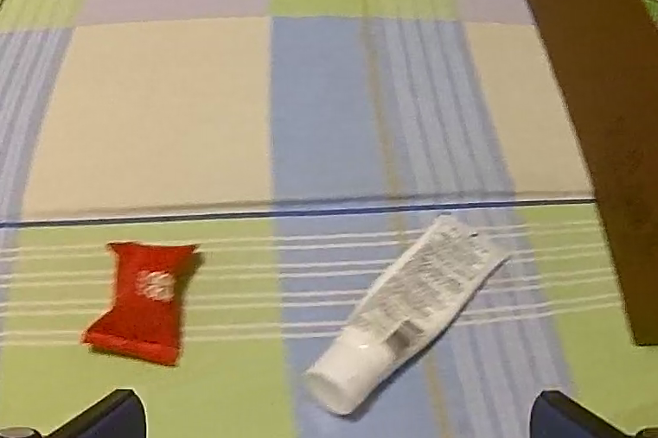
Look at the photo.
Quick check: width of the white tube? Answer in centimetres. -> About 4.2 centimeters.
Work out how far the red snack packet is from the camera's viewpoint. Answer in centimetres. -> About 30.0 centimeters.
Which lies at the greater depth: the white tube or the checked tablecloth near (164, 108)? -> The checked tablecloth.
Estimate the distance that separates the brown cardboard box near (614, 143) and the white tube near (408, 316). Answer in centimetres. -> About 17.1 centimeters.
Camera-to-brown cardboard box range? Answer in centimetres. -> About 36.6 centimeters.
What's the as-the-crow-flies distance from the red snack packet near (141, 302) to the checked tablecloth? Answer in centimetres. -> About 14.8 centimeters.
